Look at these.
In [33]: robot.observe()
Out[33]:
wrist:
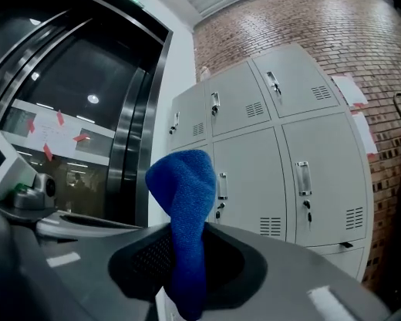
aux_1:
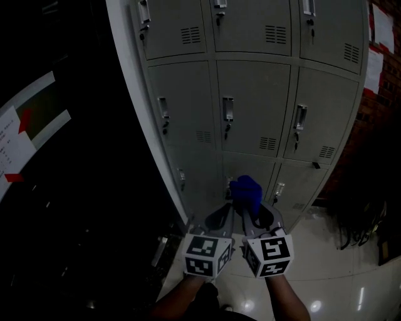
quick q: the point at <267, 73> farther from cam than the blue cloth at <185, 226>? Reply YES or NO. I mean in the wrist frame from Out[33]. YES
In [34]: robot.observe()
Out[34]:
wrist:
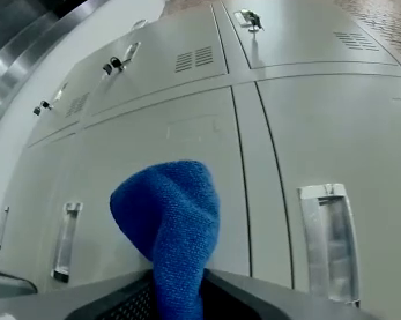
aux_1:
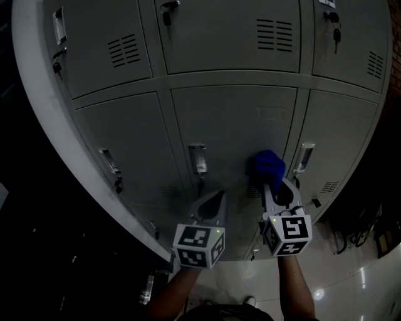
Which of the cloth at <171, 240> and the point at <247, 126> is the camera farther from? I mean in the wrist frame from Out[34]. Farther: the point at <247, 126>
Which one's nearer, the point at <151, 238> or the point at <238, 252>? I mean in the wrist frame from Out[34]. The point at <151, 238>, by the look of it.
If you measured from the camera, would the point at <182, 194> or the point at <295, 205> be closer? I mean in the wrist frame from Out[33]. The closer one is the point at <182, 194>.
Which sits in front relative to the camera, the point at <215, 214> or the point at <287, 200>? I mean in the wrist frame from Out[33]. It's the point at <287, 200>.
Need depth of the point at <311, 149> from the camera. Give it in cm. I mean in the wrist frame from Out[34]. About 15.2 centimetres from the camera.
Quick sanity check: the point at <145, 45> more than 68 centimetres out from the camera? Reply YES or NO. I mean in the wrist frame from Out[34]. NO
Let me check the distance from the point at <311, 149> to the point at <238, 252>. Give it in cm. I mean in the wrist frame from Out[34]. About 11.4 centimetres apart.
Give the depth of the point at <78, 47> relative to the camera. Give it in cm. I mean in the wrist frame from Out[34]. Its depth is about 65.7 centimetres.
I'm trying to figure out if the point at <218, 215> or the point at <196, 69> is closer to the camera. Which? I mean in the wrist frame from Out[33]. The closer one is the point at <218, 215>.
